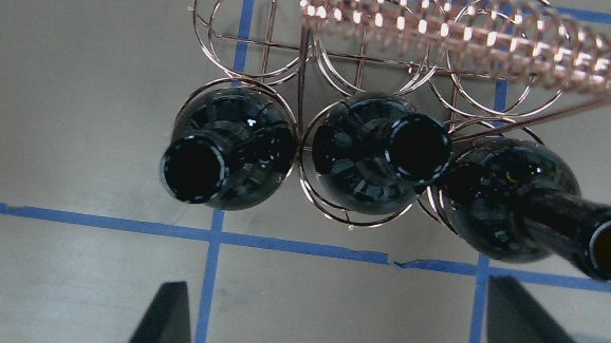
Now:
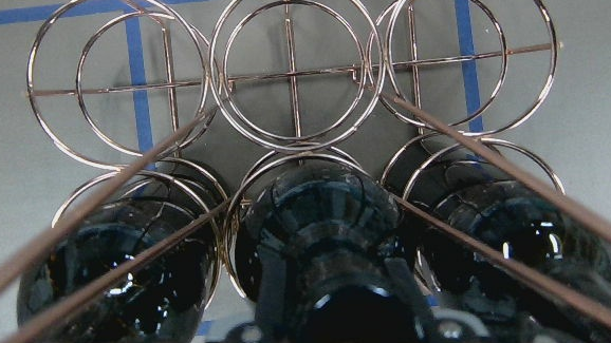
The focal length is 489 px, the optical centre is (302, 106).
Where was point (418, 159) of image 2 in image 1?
hidden
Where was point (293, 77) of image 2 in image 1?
[362, 60]
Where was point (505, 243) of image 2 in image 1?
[507, 172]
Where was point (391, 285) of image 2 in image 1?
on the gripper
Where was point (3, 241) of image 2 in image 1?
[108, 132]
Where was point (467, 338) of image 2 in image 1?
on the gripper
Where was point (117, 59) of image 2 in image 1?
[232, 15]
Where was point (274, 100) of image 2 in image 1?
[343, 74]
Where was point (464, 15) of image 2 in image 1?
hidden
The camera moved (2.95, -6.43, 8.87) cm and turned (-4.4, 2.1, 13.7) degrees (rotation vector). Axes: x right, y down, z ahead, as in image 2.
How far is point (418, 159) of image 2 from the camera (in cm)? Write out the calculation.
Match in image 1: hidden, so can't triangulate
Depth by eye: about 34.8 cm
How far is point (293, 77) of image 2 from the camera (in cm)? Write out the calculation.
Match in image 1: (362, 60)
Lens distortion: small
With the camera's turn undone = (362, 60) rotated by (4.4, -2.1, -13.7) degrees = (327, 11)
Disparity in y = 11 - 77 = -66 px
Pixels from centre = 11 - 106 = -95 px
Depth = (focal length * move down - pixels from centre * move ahead) / disparity = (489 * (-6.43) - (-95) * 8.87) / (-66) = (-3144.27 - (-842.65)) / (-66) = -2301.62 / (-66) = 34.9 cm
